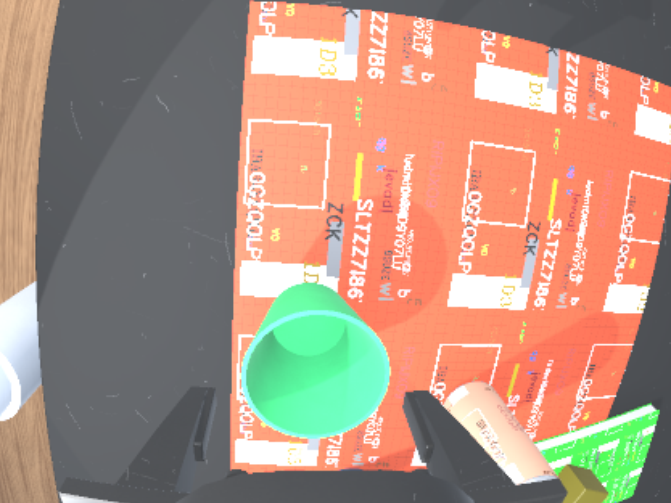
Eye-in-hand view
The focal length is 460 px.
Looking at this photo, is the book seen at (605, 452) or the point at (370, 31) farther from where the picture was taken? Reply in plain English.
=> I'd go with the book seen at (605, 452).
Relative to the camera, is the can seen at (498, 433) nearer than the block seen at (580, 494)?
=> yes
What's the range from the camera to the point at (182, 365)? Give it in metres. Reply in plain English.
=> Roughly 0.347m.
